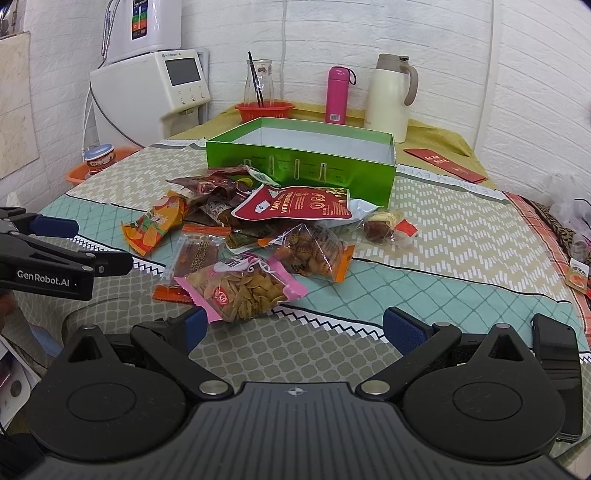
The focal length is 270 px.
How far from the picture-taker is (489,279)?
261mm

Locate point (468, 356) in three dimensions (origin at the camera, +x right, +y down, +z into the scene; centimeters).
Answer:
(5.8, 3.9, 7.4)

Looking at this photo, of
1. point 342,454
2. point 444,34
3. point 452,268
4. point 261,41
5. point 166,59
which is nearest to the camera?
point 342,454

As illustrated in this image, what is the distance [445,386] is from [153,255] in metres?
0.296

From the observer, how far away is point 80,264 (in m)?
0.125

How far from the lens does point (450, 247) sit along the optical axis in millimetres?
309

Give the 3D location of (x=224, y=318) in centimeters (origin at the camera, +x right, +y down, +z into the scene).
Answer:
(-4.8, 5.2, 17.4)

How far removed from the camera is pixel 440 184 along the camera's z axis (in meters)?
0.476

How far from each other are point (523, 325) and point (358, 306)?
0.612 ft

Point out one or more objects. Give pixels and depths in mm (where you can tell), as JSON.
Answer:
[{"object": "empty green box", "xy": [301, 164], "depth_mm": 364}, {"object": "orange peanut bag", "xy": [314, 253], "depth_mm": 241}, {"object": "pink-edged seed bag", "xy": [242, 286], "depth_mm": 194}, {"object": "orange leaf-print packet", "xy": [155, 225], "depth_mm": 294}, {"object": "black phone", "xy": [558, 373]}]

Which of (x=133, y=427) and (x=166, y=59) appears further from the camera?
(x=166, y=59)

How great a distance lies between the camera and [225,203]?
1.039 feet

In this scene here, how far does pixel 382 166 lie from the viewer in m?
0.332

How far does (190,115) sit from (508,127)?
3.699 ft

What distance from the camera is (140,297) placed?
225 millimetres

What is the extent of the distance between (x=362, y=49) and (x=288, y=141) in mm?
465

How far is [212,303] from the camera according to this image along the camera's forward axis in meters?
0.183

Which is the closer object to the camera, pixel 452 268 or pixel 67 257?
pixel 67 257
